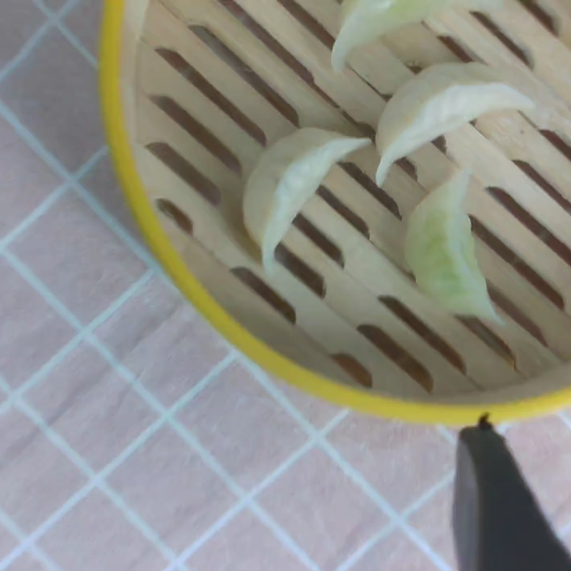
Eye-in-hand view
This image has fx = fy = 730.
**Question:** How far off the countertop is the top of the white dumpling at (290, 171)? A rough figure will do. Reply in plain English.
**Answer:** Its top is 0.04 meters up.

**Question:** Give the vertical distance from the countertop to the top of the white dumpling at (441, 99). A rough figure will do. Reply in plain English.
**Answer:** It reaches 0.03 meters.

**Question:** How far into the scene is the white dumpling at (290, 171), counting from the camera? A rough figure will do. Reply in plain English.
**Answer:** Approximately 0.26 meters.

